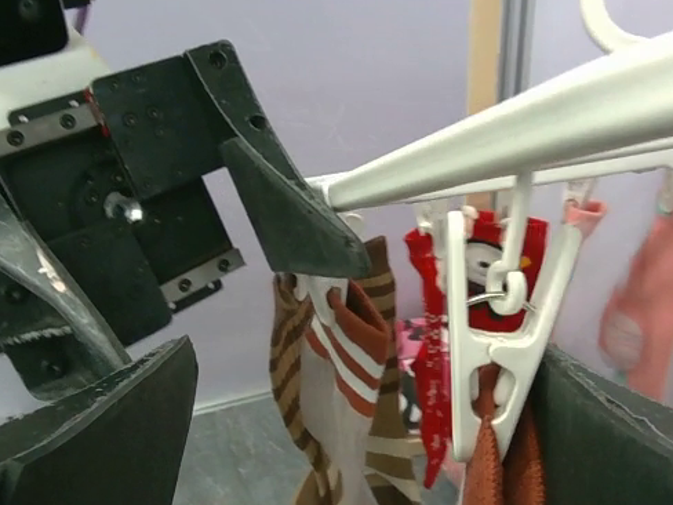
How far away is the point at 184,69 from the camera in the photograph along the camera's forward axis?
0.834 ft

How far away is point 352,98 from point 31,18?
57.4 centimetres

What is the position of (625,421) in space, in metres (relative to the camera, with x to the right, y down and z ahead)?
(0.044, 0.026, 0.088)

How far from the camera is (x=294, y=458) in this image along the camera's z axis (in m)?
0.72

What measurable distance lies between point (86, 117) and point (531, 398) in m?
0.20

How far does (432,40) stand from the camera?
77.2 centimetres

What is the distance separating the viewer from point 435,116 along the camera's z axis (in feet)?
2.68

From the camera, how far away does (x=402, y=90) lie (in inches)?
31.05

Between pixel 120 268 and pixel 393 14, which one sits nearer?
pixel 120 268

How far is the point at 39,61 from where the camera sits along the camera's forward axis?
0.775 feet

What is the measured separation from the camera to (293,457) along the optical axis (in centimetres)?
72.5

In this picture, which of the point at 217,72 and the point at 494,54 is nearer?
the point at 217,72

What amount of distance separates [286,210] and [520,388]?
13.2 centimetres

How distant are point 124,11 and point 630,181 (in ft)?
1.91

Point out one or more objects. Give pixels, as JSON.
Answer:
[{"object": "red sock", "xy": [426, 349]}, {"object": "brown-striped sock", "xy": [297, 404]}, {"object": "blurred pink sock", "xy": [648, 294]}]

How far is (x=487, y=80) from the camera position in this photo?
0.52 meters

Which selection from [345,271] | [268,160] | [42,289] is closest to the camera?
[42,289]

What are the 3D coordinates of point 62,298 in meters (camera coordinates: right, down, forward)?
(-0.081, 0.014, 0.178)
